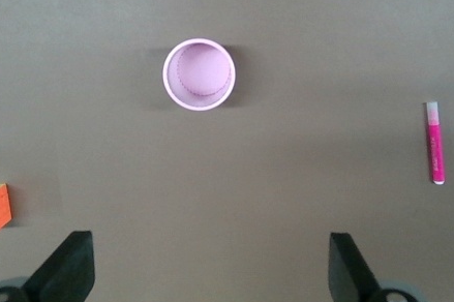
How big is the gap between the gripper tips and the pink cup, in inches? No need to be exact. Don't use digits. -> Eighteen inches.
